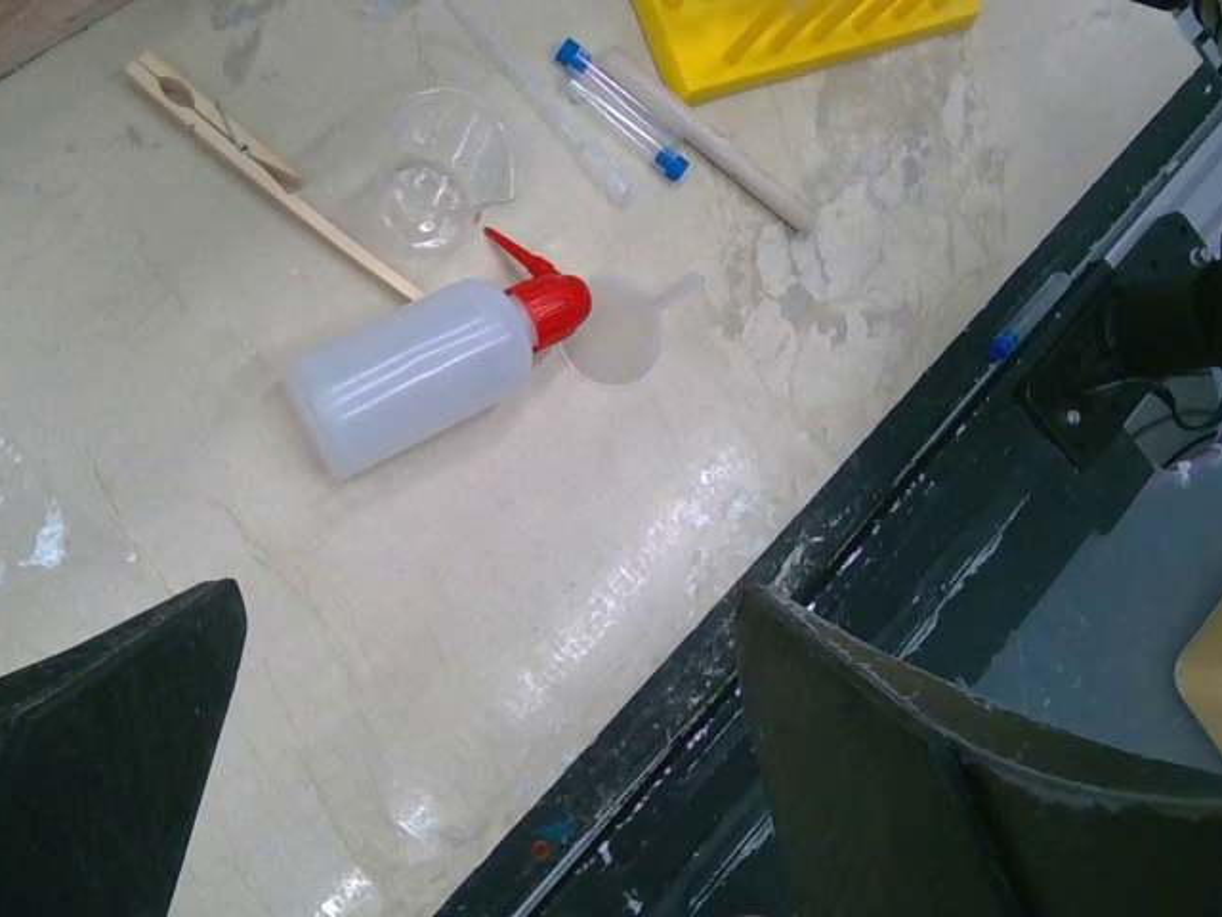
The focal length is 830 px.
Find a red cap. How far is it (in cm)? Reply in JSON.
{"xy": [558, 300], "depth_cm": 39.3}
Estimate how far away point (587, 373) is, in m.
0.44
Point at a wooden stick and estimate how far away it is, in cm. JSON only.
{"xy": [636, 81], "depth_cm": 45.2}
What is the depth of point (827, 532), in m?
0.47
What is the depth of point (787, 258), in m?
0.48
